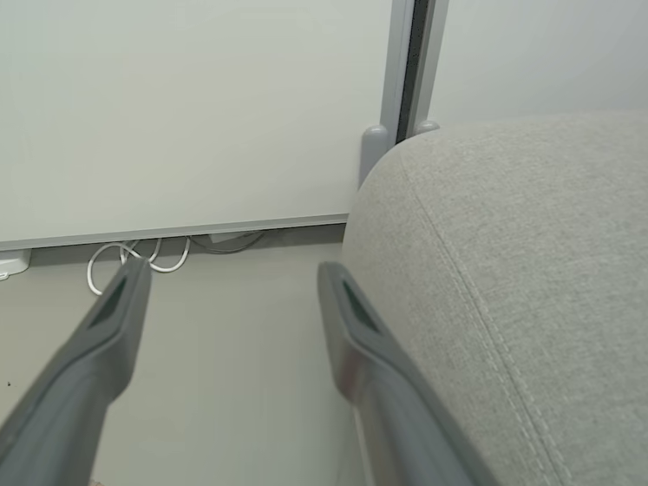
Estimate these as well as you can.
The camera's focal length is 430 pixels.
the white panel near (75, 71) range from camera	0.559 meters.
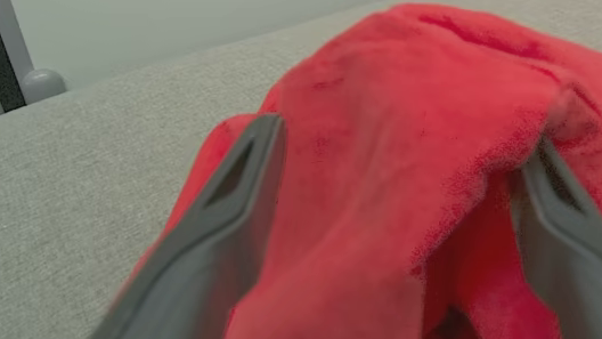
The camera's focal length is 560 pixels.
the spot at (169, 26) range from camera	0.679 meters.
